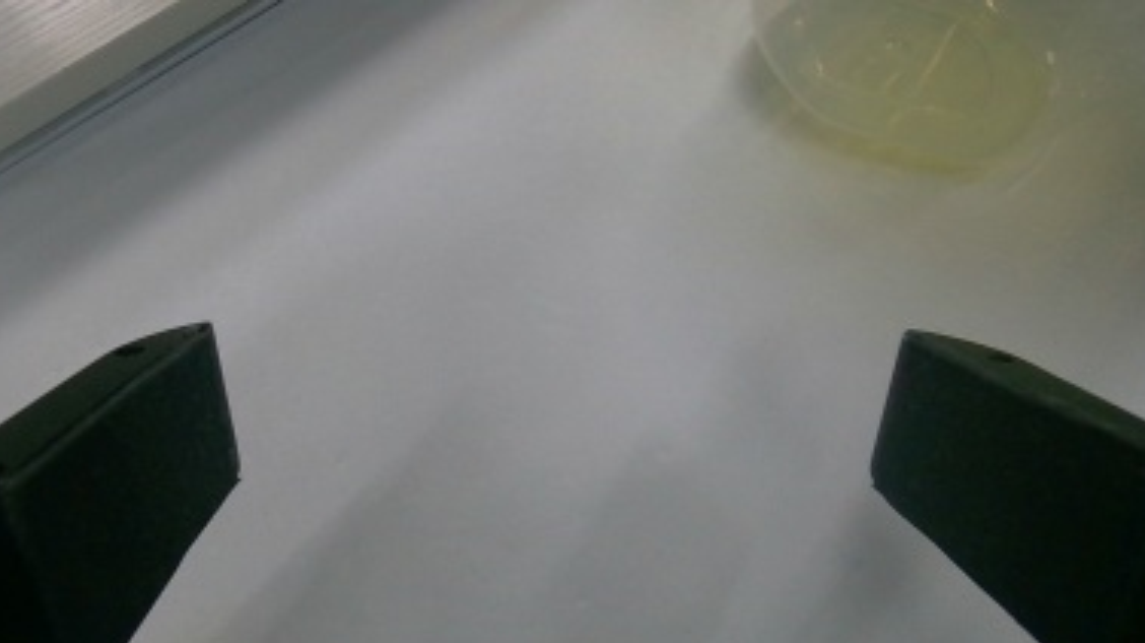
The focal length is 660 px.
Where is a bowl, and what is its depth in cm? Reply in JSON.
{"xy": [915, 77], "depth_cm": 16.5}
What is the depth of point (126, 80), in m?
0.17
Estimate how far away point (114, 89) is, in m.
0.17
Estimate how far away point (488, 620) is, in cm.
11.3
